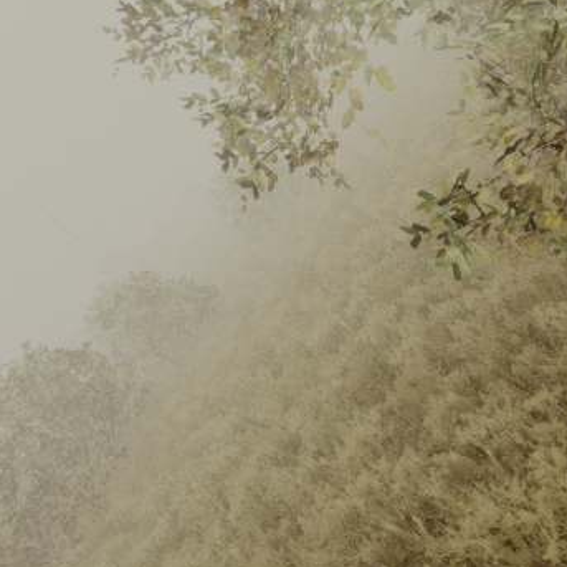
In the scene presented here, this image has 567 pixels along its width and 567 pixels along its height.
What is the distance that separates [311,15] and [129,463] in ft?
35.6

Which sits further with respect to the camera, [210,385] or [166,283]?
[166,283]

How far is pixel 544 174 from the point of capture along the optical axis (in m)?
3.32

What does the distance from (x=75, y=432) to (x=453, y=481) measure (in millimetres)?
8641

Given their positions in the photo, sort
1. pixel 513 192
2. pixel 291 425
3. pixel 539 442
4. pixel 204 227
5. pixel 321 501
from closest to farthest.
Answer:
1. pixel 513 192
2. pixel 539 442
3. pixel 321 501
4. pixel 291 425
5. pixel 204 227

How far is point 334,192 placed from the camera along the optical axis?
545 inches

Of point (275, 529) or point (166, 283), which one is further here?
point (166, 283)

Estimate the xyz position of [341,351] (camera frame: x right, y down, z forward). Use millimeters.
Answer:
(740, 886, 7656)

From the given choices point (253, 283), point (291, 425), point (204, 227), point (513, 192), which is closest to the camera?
point (513, 192)

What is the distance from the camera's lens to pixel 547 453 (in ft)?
15.0

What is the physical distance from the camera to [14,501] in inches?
398

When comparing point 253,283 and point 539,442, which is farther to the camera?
point 253,283

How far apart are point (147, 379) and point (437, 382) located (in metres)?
10.8

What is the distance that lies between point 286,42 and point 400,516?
3920 millimetres

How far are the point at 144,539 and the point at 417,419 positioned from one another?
4396mm

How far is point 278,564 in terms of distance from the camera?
233 inches

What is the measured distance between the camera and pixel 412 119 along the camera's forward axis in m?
14.2

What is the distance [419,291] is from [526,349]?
2.32m

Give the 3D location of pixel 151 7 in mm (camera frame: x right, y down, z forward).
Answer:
(-1158, -2420, 4262)

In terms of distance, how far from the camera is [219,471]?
8.08 metres

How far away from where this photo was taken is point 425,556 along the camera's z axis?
4.70 meters

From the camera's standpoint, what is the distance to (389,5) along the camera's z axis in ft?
11.8

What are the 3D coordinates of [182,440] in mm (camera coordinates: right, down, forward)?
(-1951, 2882, 10163)
